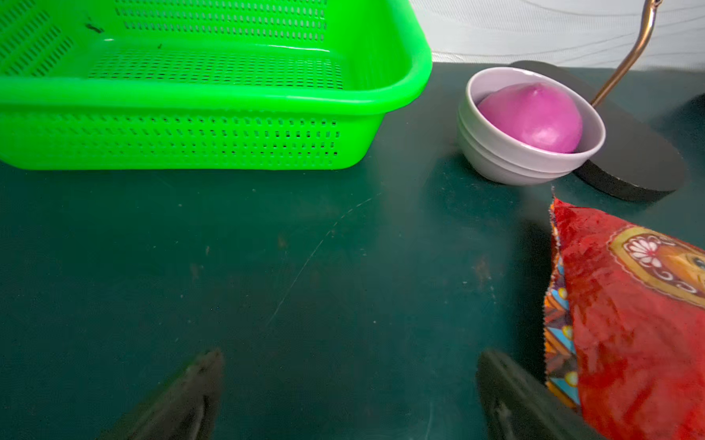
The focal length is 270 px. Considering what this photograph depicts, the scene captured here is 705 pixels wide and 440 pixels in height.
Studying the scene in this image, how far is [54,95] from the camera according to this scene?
14.8cm

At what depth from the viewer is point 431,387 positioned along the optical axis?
16.5 cm

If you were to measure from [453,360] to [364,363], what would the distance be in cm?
5.8

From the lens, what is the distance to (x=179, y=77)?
0.954 feet

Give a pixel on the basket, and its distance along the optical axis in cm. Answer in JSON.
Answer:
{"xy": [180, 94], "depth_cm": 15.7}

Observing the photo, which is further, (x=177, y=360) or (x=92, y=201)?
(x=92, y=201)

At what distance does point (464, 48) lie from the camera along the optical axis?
37.9 centimetres

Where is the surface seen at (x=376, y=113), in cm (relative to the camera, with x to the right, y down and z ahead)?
(1.5, -6.5, 17.3)

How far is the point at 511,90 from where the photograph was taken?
0.224 meters

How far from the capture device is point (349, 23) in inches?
12.54

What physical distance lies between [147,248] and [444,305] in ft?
0.712

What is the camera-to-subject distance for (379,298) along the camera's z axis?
190mm

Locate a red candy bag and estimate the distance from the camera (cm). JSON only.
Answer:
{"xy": [640, 334], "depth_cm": 13.7}

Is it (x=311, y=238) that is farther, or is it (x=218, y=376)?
(x=311, y=238)

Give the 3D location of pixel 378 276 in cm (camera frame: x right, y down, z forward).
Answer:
(1.9, 3.9, 19.8)

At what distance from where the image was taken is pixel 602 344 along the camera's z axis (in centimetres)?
14.4

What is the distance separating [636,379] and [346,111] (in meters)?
0.197

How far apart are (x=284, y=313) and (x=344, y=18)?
0.322 m

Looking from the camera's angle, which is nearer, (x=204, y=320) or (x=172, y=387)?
(x=172, y=387)
